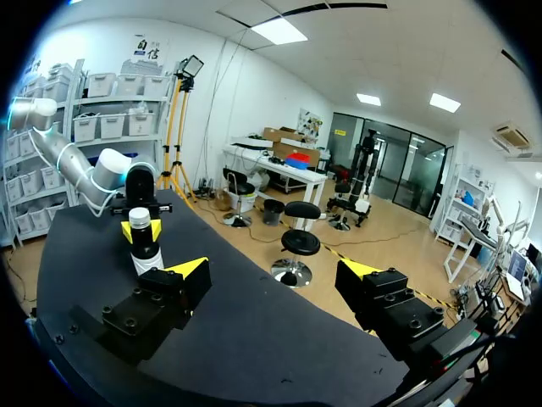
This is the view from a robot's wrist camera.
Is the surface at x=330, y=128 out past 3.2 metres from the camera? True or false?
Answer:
True.
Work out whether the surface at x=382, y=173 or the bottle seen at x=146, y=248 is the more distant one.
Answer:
surface at x=382, y=173
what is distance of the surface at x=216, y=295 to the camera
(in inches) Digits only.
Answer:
13.4
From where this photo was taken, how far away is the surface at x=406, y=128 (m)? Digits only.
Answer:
3.657
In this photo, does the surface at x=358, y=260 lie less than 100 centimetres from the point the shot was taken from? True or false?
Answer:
False.
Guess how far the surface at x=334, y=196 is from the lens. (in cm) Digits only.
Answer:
373.4
